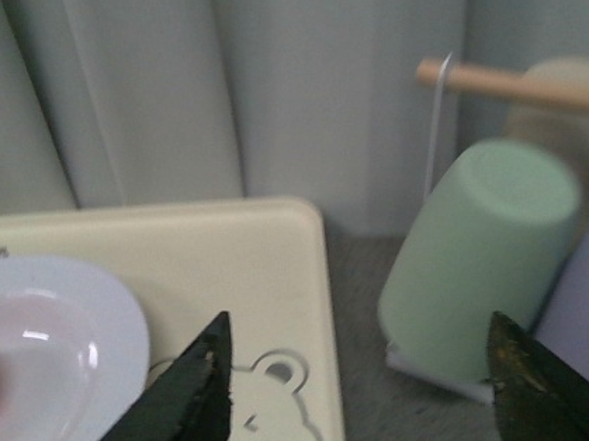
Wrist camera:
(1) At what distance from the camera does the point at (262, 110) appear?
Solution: 42.7 cm.
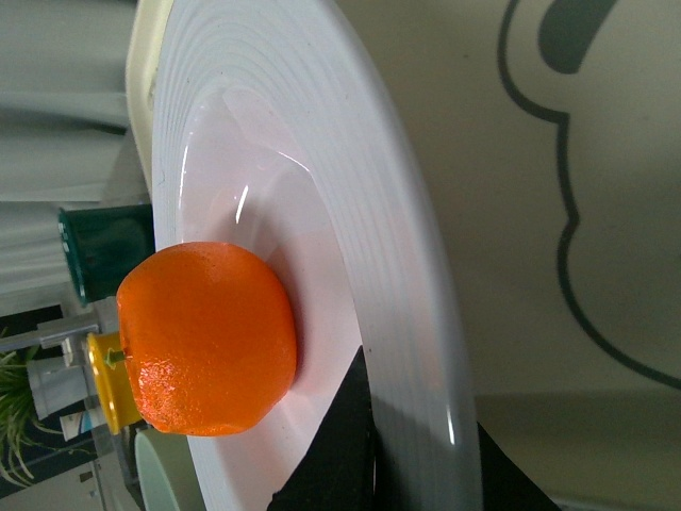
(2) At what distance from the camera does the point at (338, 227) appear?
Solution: 7.5 cm.
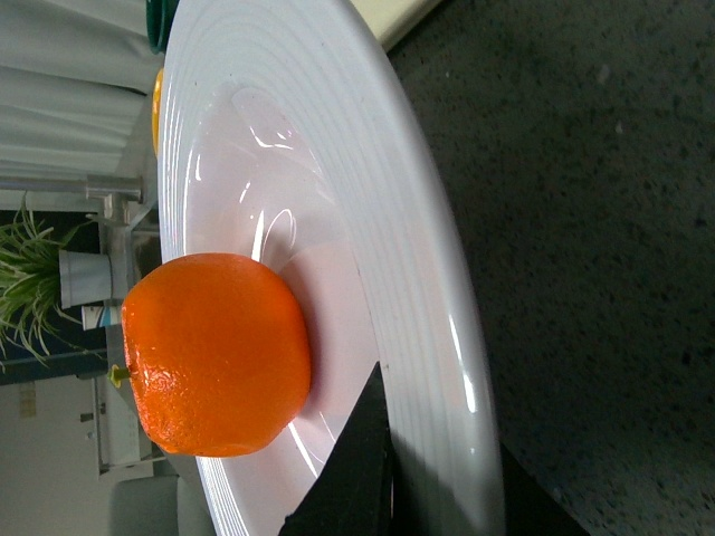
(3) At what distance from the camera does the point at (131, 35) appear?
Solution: 64.6 cm.
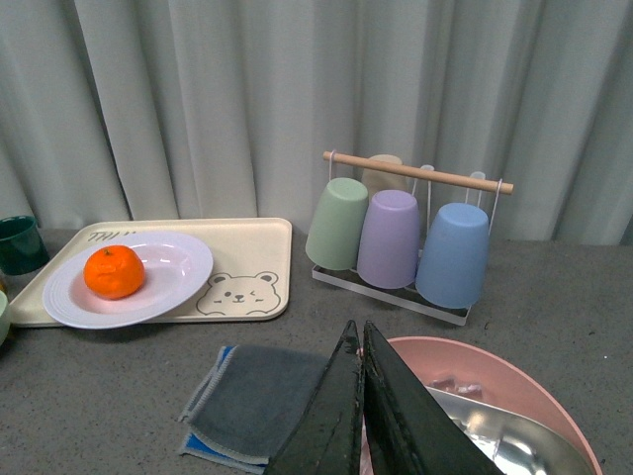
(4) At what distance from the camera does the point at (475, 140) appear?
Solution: 63.1 cm.
